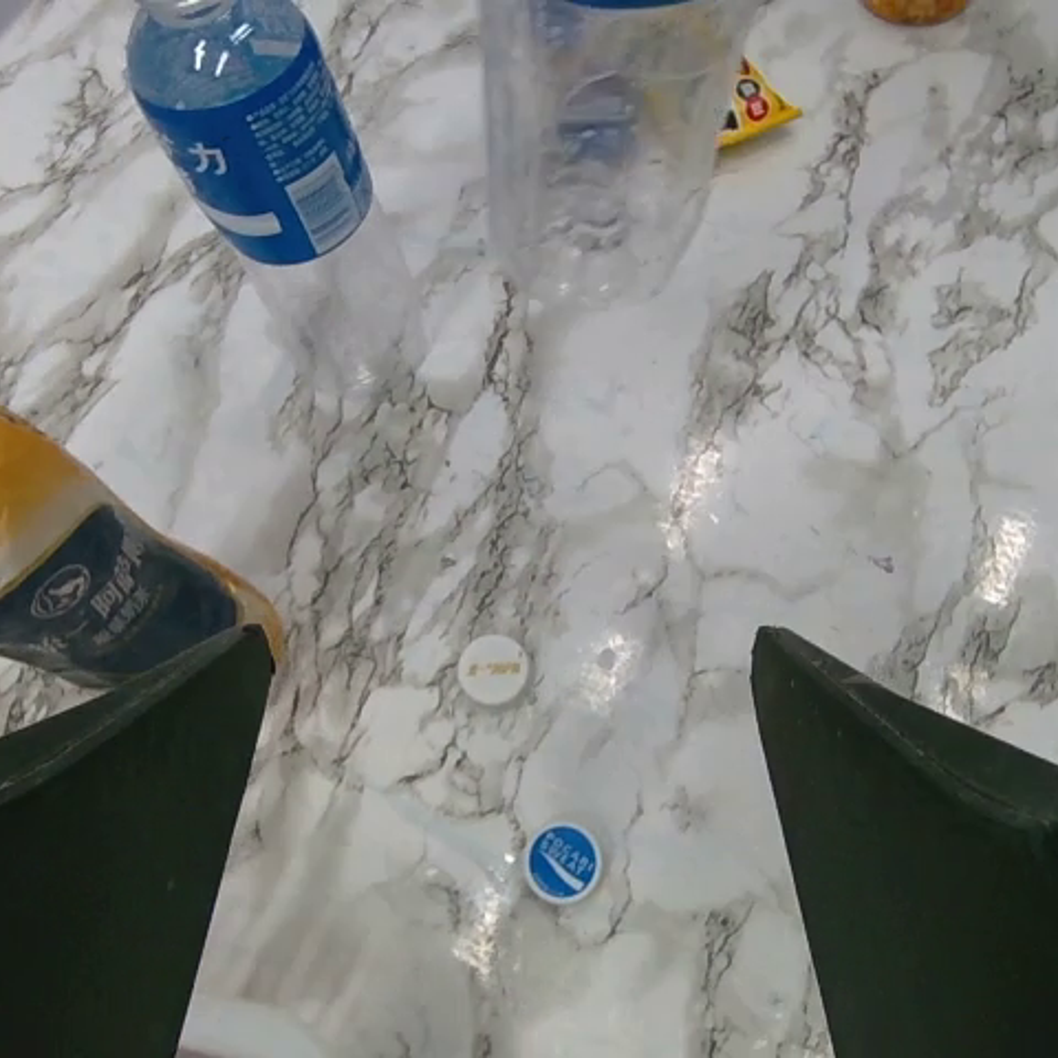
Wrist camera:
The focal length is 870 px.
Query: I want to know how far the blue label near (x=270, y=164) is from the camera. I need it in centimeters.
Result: The blue label near (x=270, y=164) sits about 28.0 centimeters away.
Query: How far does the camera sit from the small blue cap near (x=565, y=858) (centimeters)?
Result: It's about 31.2 centimeters away.
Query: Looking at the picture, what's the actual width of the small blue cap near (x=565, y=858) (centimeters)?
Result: I'd say 2.7 centimeters.
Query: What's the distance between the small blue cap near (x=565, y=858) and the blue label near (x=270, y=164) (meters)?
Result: My estimate is 0.259 meters.
